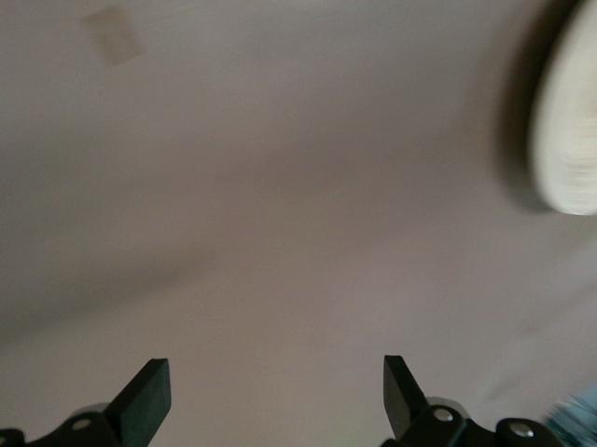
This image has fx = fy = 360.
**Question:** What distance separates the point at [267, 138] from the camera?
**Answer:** I'd say 29.3 cm.

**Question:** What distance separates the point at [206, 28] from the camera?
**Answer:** I'd say 24.6 cm.

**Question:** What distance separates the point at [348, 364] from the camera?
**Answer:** I'd say 43.7 cm.

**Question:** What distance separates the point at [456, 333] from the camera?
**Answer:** I'd say 51.4 cm.

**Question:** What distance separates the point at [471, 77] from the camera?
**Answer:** I'd say 35.9 cm.

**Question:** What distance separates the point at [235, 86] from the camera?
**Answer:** I'd say 26.8 cm.

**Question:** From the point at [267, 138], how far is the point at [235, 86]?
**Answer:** About 4.6 cm apart.

